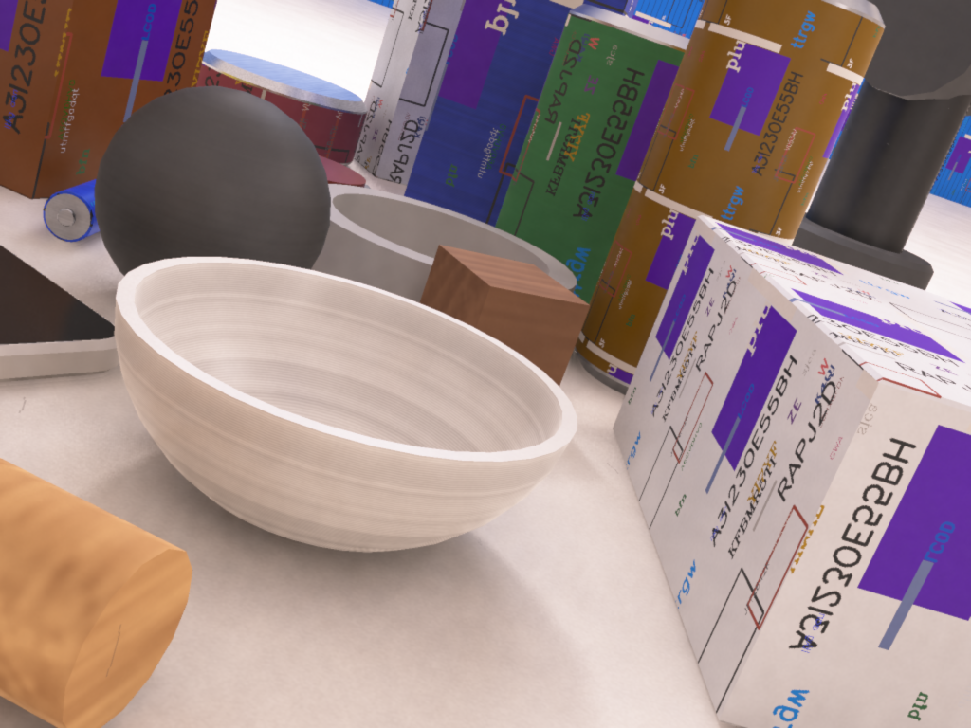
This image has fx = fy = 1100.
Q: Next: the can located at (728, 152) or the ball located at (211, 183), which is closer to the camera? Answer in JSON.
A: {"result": "ball"}
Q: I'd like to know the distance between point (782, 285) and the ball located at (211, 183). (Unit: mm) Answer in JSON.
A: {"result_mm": 130}
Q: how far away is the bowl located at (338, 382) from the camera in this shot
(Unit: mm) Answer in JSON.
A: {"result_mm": 244}
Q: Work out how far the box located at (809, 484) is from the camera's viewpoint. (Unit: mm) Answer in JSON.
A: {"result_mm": 182}
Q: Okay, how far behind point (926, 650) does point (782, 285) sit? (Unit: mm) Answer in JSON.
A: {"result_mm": 39}
